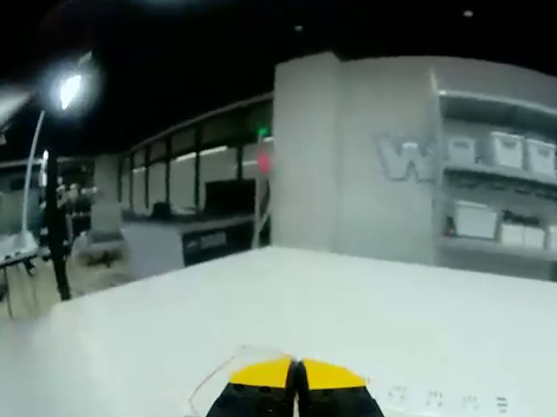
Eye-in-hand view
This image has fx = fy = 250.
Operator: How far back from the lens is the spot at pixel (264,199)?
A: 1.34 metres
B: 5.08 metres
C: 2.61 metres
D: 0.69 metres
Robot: C
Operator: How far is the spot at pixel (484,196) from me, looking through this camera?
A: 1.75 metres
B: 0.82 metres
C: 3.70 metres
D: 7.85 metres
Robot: A
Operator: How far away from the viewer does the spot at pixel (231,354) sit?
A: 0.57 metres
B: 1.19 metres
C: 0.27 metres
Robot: C
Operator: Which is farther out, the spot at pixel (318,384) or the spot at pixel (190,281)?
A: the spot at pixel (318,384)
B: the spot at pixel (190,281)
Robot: B
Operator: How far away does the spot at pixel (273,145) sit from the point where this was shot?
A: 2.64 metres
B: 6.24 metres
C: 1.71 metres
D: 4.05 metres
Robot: A
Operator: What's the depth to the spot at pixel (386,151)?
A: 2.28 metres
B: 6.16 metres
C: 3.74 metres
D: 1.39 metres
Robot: A
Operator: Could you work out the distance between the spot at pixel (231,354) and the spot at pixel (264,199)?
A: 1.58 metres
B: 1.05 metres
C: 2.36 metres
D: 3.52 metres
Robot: C
